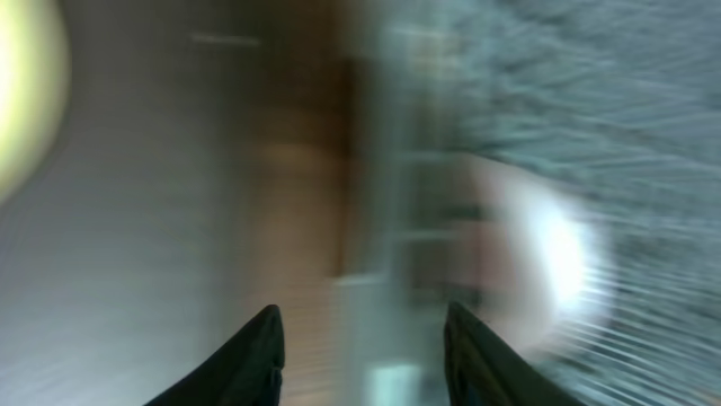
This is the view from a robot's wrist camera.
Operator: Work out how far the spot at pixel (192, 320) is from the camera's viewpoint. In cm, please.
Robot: ~21 cm
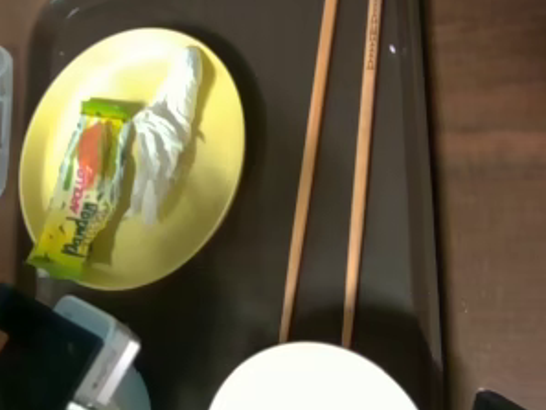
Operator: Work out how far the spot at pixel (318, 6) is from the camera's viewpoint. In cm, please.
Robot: ~39 cm
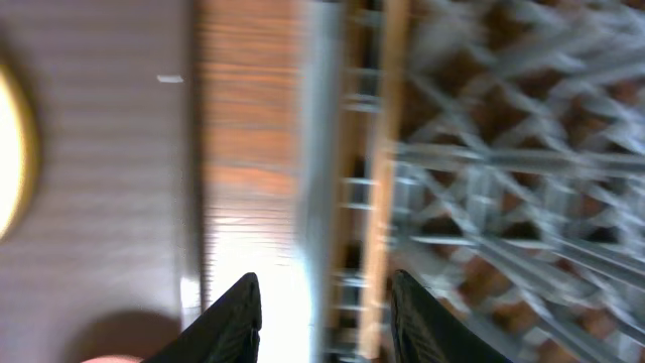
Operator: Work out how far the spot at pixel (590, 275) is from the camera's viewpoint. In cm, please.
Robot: ~21 cm
